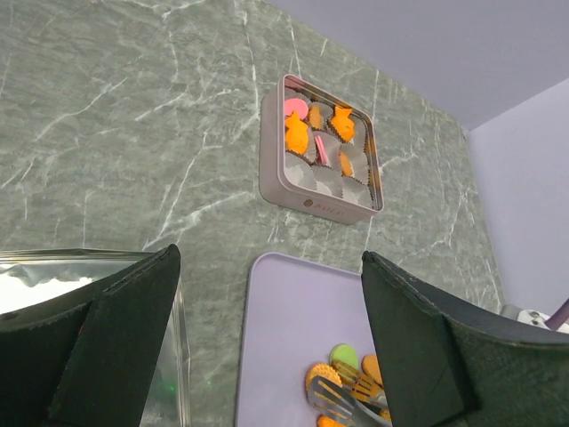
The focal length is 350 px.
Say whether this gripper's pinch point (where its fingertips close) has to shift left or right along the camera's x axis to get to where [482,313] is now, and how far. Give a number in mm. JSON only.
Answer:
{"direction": "right", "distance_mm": 54}

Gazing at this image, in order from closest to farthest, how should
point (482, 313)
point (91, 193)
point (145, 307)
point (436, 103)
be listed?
point (482, 313) < point (145, 307) < point (91, 193) < point (436, 103)

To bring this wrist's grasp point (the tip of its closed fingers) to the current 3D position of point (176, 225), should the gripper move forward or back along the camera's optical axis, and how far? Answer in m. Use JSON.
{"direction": "forward", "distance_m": 0.234}

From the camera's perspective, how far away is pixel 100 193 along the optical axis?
13.75 inches

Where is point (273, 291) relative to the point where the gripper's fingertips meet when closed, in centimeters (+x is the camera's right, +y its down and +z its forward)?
(-0.6, 7.4, 27.3)

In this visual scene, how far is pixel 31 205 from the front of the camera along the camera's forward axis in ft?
1.022

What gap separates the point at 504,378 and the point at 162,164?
39.5 centimetres

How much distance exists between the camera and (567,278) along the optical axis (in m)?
0.724

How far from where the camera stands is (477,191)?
859 millimetres

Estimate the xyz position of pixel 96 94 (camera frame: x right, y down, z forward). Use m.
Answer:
(-0.206, -0.134, 0.381)

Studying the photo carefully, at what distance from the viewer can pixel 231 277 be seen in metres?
0.400

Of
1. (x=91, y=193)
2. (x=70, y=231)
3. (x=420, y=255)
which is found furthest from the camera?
(x=420, y=255)

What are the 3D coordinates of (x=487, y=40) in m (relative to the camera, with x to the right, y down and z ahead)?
(0.422, -0.362, 0.710)

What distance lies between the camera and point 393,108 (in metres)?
0.750

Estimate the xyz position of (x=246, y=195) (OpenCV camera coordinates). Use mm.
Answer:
(-47, -26, 451)

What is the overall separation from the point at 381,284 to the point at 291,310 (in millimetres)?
321

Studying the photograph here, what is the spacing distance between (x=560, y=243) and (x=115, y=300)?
91.8 centimetres

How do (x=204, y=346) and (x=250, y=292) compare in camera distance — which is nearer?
(x=204, y=346)

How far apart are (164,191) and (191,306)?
0.426 ft

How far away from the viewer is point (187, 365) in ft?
1.118

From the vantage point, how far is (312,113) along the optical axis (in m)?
0.535

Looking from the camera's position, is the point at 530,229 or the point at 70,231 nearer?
the point at 70,231

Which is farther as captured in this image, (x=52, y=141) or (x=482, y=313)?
(x=52, y=141)

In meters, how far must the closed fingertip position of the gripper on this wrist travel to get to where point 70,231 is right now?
0.259

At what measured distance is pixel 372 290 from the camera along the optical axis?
133 mm

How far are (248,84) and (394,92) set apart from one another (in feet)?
1.330

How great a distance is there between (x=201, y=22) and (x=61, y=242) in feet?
1.222
